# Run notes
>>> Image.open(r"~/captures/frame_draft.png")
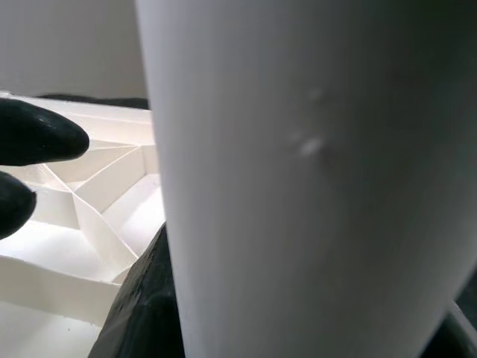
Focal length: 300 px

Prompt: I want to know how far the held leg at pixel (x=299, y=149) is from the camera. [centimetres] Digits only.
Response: 6

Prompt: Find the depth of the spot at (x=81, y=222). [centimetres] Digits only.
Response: 26

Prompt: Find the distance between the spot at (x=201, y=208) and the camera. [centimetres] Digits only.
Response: 7

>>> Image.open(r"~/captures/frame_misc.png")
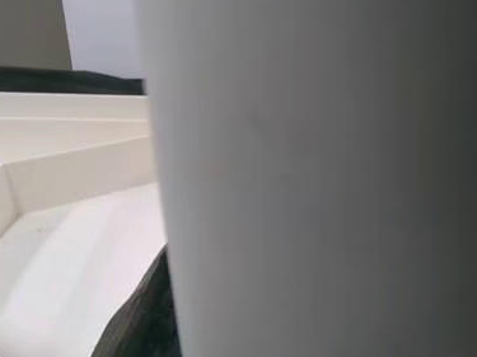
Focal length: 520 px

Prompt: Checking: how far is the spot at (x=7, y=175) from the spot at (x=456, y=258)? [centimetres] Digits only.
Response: 34

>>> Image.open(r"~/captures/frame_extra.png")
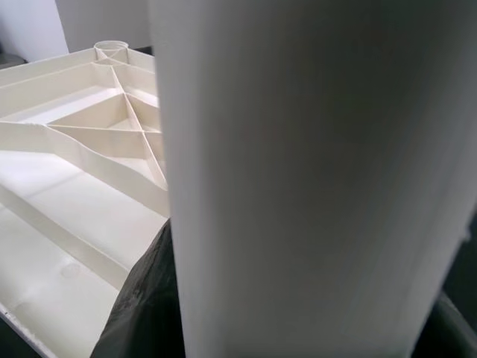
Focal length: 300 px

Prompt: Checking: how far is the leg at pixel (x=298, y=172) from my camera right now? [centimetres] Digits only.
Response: 5

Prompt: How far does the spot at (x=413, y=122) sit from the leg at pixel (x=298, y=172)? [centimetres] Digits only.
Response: 2

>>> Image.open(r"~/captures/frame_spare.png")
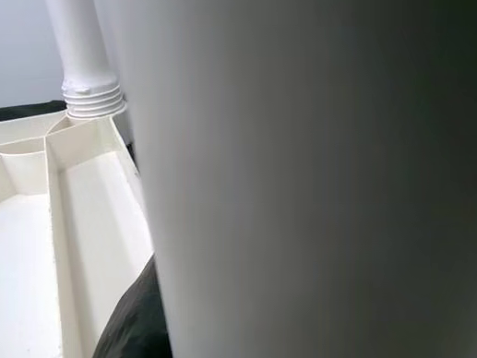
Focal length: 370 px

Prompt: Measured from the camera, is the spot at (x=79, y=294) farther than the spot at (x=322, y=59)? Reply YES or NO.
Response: YES

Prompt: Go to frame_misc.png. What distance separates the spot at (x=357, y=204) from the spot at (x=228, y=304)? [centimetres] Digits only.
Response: 2

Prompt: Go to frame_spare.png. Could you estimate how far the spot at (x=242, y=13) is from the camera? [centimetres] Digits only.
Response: 5

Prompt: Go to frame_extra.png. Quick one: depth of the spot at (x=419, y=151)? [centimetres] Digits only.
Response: 5

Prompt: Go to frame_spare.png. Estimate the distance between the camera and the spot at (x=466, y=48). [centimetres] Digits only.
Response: 4

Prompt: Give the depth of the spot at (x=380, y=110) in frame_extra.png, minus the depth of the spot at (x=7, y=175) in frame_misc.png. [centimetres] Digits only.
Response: -30

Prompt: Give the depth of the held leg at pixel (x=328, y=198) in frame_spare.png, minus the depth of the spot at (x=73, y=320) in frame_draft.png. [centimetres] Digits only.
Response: -13

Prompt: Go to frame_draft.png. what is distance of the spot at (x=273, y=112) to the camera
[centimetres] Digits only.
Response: 6

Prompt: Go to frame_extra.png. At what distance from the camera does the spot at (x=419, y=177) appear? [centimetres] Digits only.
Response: 5

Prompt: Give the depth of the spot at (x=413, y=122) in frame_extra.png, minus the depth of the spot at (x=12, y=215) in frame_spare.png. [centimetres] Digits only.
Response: -27

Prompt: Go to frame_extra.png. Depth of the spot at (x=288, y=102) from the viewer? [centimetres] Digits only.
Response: 4

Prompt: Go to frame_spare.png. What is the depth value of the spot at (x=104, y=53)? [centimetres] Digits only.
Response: 43

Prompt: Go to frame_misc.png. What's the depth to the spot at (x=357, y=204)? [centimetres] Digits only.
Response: 5

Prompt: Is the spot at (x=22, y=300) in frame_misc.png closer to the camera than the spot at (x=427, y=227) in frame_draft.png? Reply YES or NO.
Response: NO

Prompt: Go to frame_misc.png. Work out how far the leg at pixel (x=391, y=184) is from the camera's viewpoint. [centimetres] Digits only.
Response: 5

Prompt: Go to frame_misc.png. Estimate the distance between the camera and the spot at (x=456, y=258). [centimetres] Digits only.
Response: 5

